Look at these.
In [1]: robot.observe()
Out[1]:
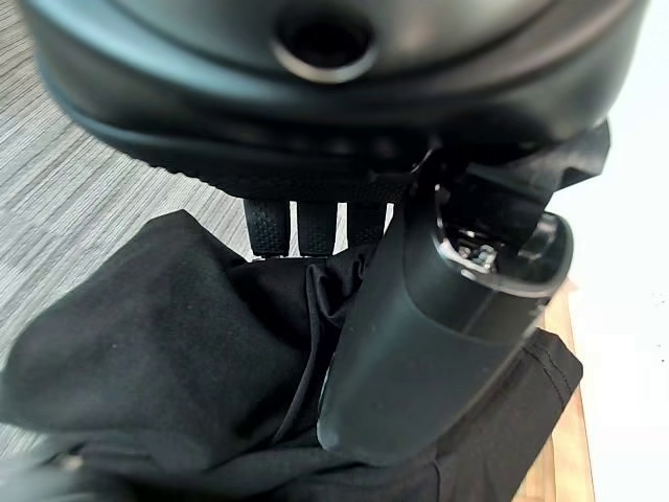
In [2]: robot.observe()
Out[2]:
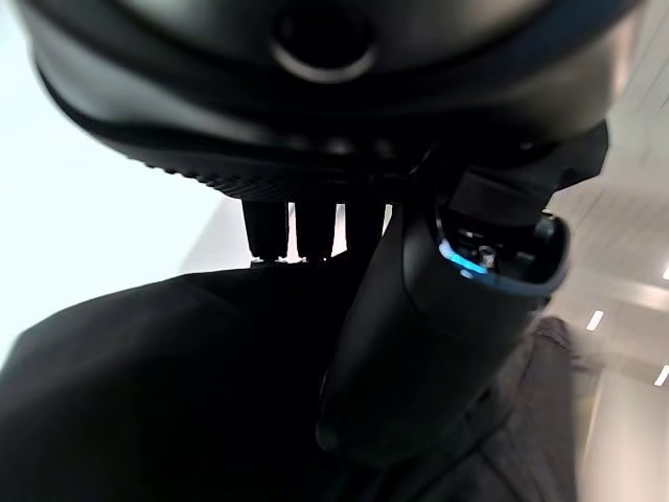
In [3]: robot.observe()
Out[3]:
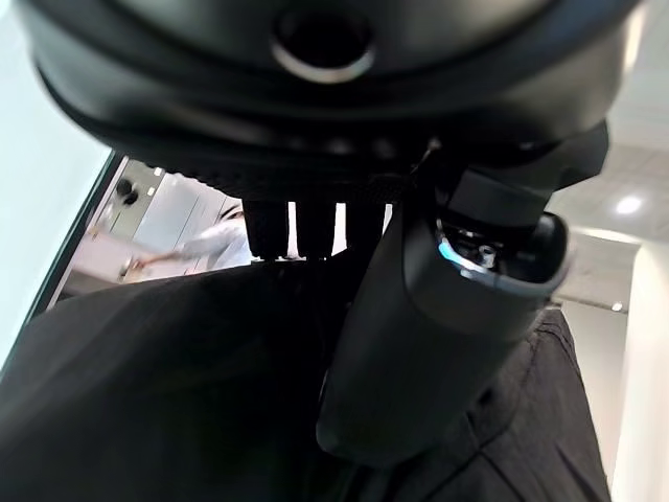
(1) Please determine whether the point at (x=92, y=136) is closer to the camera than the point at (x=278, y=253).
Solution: Yes
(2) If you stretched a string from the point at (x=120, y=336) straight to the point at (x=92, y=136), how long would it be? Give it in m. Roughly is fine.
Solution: 0.09
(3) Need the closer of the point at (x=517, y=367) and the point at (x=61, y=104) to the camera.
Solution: point at (x=61, y=104)
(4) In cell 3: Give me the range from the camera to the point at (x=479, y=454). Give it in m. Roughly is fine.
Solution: 0.10
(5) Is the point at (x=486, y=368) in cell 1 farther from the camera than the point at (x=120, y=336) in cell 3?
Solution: No
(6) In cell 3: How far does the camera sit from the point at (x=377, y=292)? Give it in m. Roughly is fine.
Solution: 0.08
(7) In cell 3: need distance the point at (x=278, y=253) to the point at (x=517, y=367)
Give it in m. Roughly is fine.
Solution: 0.11
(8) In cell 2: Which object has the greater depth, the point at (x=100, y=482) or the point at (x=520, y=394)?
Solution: point at (x=520, y=394)
